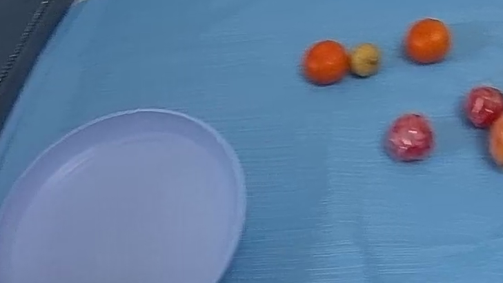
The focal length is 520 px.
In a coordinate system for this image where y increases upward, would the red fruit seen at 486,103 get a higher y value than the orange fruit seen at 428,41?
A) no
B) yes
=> A)
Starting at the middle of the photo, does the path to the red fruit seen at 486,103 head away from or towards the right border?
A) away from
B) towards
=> B)
